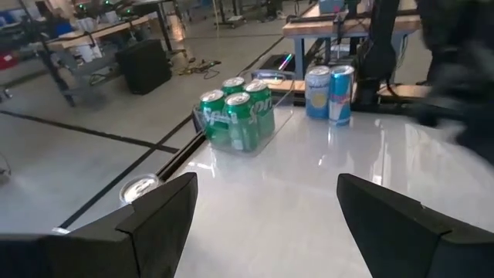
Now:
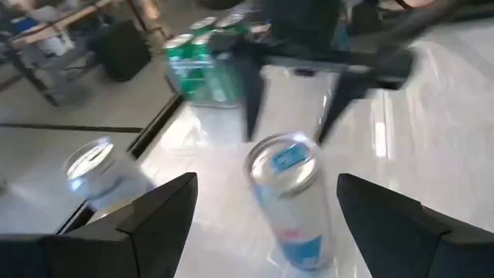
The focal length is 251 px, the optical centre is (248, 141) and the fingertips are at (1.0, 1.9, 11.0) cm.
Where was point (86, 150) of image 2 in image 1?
[137, 183]
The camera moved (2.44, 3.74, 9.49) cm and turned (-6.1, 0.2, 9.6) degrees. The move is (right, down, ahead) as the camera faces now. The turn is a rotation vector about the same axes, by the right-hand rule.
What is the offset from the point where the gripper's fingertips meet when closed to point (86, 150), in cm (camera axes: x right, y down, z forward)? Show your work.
In image 1: (137, 183)
Lens distortion: small
Corrected for the turn = (137, 183) rotated by (6.1, -0.2, -9.6) degrees = (144, 174)
Disparity in x = 144 - 86 = 58 px
Pixels from centre = 144 - 248 = -104 px
Depth = (focal length * move right - pixels from centre * move ahead) / disparity = (251 * 2.44 - (-104) * 9.49) / 58 = (612.44 - (-986.96)) / 58 = 1599.4 / 58 = 27.6 cm
Right of the camera: about -18.0 cm
Down from the camera: about 1.0 cm
From the fingertips = (right, down, depth) - fingertips = (-18.0, 1.0, 27.6) - (1.0, 1.9, 11.0) = (-19.0, -0.9, 16.6) cm
Between the fingers? no
